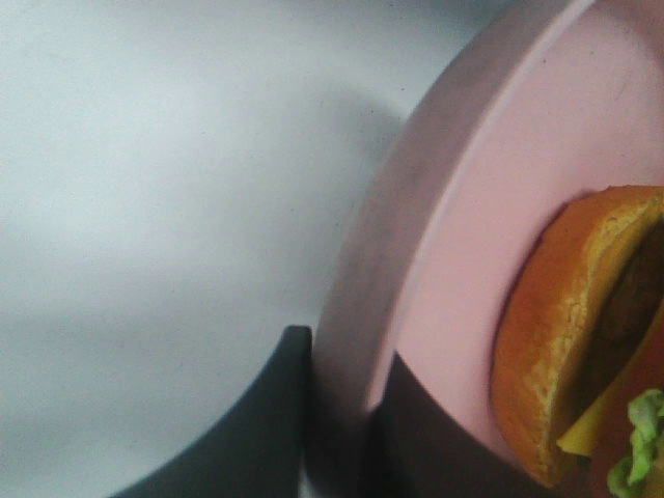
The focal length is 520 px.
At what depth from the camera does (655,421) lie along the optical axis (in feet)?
0.399

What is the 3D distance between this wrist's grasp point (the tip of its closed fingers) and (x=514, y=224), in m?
0.068

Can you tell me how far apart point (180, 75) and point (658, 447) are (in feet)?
0.588

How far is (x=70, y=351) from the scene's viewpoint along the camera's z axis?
0.607 ft

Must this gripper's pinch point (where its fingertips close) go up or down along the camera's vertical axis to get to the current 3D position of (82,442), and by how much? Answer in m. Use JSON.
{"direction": "down", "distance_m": 0.049}

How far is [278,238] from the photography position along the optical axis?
0.233 m

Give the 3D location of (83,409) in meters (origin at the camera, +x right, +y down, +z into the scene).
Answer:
(-0.092, 0.066, 0.193)

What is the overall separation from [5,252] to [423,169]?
0.468 ft

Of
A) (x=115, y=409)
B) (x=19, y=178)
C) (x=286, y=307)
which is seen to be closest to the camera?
(x=19, y=178)

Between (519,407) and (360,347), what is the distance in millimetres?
84

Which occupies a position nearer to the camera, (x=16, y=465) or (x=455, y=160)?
(x=455, y=160)

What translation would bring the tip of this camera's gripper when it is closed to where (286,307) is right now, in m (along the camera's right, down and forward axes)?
(-0.022, 0.006, 0.126)

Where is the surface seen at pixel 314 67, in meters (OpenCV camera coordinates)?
(-0.007, -0.070, 0.225)

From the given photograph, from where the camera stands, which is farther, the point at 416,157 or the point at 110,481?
the point at 110,481

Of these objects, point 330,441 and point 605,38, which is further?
point 605,38

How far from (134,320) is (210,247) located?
0.039 metres

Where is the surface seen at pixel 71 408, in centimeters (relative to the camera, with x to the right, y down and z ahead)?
(-9.5, 6.5, 19.0)

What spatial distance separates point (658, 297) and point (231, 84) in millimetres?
158

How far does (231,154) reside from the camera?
20.7cm

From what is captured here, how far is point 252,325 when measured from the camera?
0.236 metres

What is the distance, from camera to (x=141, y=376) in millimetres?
206

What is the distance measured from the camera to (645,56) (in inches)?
5.77

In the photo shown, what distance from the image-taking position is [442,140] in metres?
0.085

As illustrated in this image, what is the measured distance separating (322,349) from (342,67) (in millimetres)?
171

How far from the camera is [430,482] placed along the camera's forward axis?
0.063m

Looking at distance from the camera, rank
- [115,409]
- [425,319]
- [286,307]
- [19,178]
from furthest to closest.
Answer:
1. [286,307]
2. [115,409]
3. [19,178]
4. [425,319]

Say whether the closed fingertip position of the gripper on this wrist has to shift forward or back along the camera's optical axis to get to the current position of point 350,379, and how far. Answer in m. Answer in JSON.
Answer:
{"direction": "back", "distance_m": 0.036}
